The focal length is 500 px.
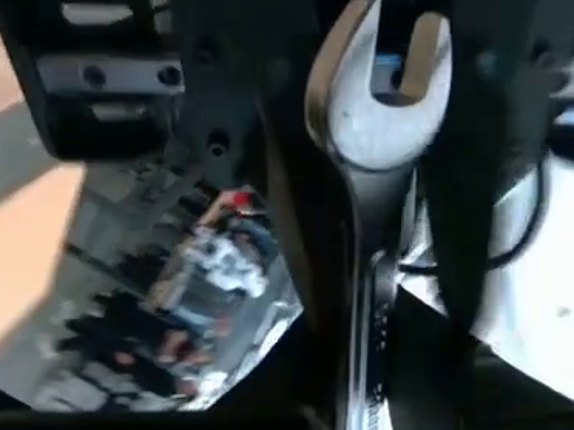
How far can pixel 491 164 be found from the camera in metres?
0.09

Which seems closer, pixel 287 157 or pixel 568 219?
pixel 287 157

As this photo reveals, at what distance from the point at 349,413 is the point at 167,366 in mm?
3951

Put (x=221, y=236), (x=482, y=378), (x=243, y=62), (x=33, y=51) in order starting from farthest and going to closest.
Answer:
(x=221, y=236) > (x=33, y=51) > (x=243, y=62) > (x=482, y=378)

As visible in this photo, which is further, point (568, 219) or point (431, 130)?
point (568, 219)

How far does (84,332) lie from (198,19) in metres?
3.97

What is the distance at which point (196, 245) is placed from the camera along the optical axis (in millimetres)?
3558

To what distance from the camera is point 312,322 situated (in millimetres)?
82

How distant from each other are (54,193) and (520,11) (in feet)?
4.69

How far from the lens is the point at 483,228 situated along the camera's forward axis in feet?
0.27

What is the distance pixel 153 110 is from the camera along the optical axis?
0.16 metres

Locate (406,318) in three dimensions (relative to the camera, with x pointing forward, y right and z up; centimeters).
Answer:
(8.6, 2.1, -1.8)

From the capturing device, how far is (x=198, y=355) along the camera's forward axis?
3795 mm

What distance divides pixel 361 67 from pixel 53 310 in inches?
157.83

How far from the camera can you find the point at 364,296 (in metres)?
0.09

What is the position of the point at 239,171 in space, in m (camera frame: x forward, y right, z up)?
(0.137, -0.013, 0.012)

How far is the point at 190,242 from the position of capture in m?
3.55

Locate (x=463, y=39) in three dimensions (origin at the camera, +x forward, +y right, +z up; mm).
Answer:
(102, 37, 37)

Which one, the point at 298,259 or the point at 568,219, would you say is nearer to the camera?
the point at 298,259

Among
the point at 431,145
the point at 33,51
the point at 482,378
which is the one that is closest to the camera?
the point at 482,378

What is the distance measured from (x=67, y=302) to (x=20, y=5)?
3904 mm

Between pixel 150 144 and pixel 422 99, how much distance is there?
10.4cm

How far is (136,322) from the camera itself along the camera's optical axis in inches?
146.05
